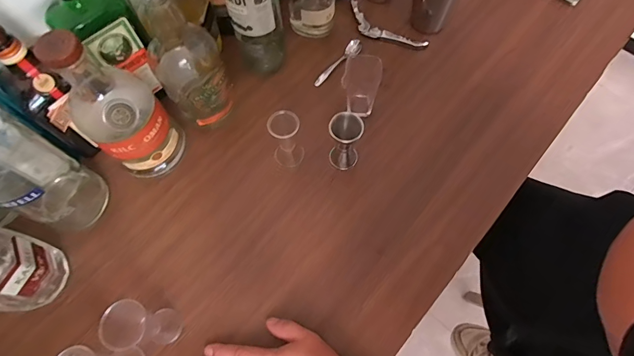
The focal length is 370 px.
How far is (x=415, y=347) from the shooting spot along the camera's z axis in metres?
1.082

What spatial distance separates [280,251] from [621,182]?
1388 mm

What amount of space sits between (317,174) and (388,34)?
27.8 cm

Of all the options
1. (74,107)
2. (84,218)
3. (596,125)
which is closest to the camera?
(74,107)

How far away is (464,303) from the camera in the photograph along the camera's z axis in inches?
46.53

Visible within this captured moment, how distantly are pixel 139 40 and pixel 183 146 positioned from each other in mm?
154

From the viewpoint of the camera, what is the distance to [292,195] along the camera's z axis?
1.734ft

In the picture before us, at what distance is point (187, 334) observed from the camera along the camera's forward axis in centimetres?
45.7

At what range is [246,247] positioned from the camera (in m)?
0.507

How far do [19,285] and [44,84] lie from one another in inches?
9.03

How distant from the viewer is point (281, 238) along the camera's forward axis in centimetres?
50.6

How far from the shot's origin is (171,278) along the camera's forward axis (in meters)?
0.488

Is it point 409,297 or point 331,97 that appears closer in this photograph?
point 409,297

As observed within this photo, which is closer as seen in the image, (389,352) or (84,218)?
(389,352)

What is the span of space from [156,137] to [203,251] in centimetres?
16.5

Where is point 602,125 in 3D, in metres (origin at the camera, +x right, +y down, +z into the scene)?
(1.127, -0.207, 1.460)

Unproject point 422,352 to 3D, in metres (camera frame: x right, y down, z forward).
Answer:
(0.305, 0.507, 1.076)

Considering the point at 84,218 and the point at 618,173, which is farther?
the point at 618,173

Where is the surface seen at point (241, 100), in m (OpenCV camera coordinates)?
(-0.120, -0.124, 0.587)

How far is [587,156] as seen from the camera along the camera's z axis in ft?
4.465

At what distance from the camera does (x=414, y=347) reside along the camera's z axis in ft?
3.544

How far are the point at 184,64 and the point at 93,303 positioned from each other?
32.0cm

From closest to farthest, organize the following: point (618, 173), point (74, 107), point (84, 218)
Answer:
point (74, 107) < point (84, 218) < point (618, 173)
